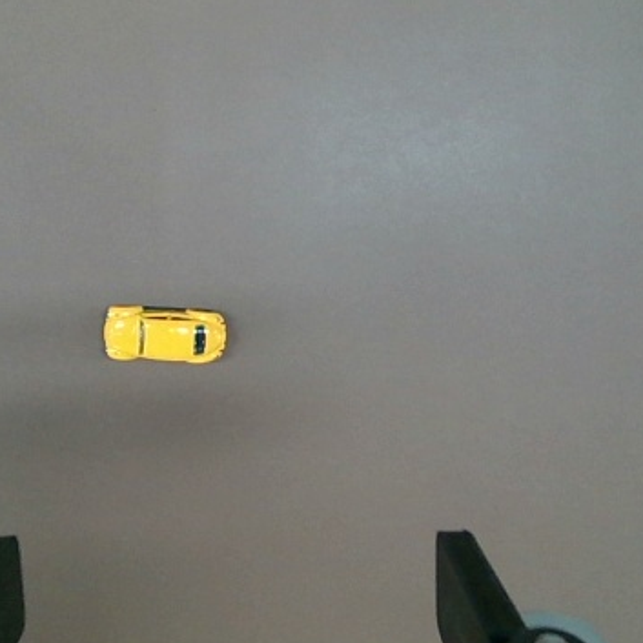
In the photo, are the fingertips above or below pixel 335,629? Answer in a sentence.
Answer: In the photo, the fingertips are above pixel 335,629.
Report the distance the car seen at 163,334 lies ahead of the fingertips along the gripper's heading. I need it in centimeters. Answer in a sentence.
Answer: Along where the gripper points, the separation between its tips and the car seen at 163,334 is 43.3cm.
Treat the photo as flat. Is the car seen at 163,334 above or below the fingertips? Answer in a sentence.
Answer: In the photo, the car seen at 163,334 is above the fingertips.
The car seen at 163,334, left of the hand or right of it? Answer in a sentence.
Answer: In this image, the car seen at 163,334 sits on the gripper's left.
